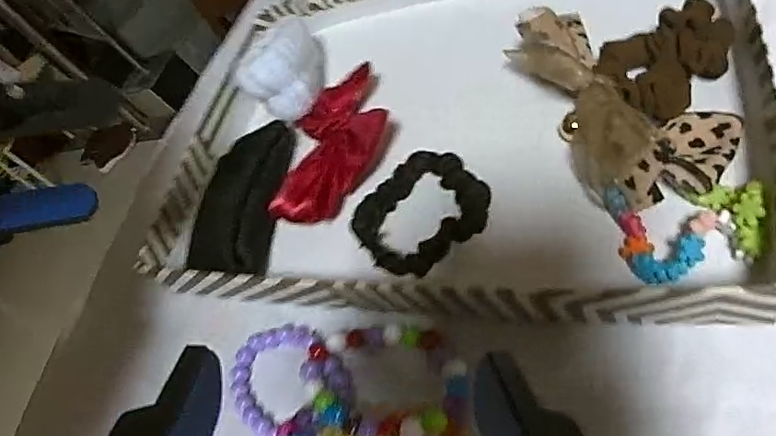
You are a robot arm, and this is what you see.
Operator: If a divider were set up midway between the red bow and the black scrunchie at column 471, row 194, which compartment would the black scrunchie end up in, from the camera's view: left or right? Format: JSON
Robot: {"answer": "right"}
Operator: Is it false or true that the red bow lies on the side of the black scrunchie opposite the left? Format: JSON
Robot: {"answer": "false"}
